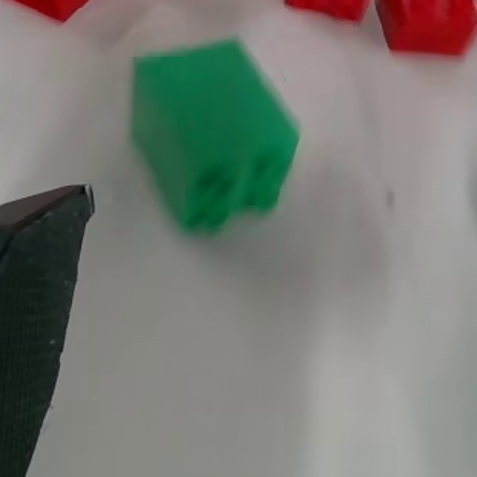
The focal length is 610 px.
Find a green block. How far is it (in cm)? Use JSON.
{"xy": [212, 134], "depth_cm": 14.4}
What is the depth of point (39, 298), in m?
0.079
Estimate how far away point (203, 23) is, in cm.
21.5
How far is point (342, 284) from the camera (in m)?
0.163
